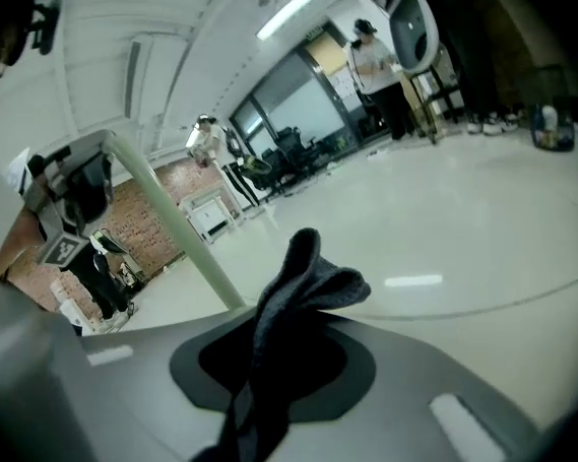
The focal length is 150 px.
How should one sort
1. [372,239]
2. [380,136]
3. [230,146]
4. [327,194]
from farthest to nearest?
[380,136] > [230,146] > [327,194] > [372,239]

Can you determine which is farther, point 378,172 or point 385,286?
point 378,172

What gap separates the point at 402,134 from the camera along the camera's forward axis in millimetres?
1461

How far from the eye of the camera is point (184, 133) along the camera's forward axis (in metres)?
3.158

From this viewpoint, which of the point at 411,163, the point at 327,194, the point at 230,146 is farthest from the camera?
the point at 230,146

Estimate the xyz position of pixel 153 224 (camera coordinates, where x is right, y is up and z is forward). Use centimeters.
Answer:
(-330.1, 16.0, 297.7)

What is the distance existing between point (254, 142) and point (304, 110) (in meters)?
1.641

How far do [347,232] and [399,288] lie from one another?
0.872ft

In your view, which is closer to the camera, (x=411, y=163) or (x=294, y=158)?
(x=411, y=163)

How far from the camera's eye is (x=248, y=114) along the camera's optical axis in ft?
11.264

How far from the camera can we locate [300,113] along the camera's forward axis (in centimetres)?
291.3

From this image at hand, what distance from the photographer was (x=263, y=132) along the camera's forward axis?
11.691ft

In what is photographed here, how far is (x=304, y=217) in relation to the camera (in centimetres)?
83.8

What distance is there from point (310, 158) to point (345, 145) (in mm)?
999

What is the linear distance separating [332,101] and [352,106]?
0.418 metres

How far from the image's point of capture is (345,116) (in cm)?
254.6

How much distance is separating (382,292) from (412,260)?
90 mm

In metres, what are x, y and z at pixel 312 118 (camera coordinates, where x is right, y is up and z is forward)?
(0.530, 2.417, 2.867)

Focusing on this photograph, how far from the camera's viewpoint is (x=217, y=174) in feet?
14.873

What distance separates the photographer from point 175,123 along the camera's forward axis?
8.690ft

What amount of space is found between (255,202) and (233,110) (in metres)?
3.566

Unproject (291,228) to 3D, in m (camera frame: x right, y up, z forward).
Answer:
(0.011, 0.011, 0.790)

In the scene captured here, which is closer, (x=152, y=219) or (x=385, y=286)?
(x=385, y=286)
